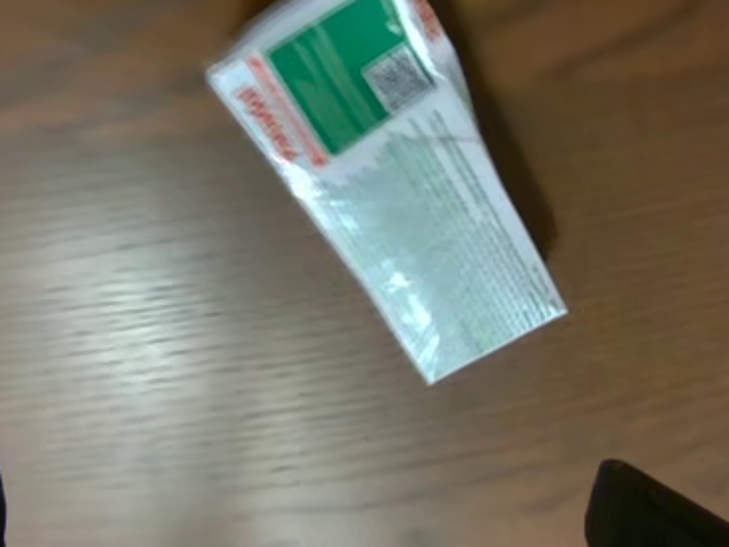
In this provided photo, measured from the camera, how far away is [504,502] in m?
0.28

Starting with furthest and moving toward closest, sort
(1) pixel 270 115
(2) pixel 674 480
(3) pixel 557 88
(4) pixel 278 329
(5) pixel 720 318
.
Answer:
1. (2) pixel 674 480
2. (5) pixel 720 318
3. (4) pixel 278 329
4. (3) pixel 557 88
5. (1) pixel 270 115

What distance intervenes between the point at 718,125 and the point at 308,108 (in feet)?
0.43

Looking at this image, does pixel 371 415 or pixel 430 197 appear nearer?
pixel 430 197

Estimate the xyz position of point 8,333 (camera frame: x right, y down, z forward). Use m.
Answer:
(-0.125, 0.021, 0.213)

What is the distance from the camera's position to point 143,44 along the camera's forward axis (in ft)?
0.58

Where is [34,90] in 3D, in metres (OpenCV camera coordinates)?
(-0.097, -0.054, 0.179)

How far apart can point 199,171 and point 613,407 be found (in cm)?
18.0

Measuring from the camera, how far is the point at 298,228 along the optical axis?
20.9cm

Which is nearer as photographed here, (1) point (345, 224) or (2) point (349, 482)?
(1) point (345, 224)

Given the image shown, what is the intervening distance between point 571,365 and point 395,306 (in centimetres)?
8.9

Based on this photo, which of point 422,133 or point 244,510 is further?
point 244,510

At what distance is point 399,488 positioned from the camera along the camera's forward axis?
0.27 m

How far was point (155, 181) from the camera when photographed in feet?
0.64

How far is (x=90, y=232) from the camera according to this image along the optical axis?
0.657 ft

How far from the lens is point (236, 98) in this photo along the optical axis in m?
0.16

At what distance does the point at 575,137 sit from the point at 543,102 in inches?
0.64

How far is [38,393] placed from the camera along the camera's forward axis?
0.23 m

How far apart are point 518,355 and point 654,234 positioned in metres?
0.06

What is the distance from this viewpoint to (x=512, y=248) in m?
0.19

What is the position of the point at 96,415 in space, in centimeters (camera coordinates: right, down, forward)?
(-10.1, 5.3, 23.2)

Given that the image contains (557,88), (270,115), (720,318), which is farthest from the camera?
(720,318)
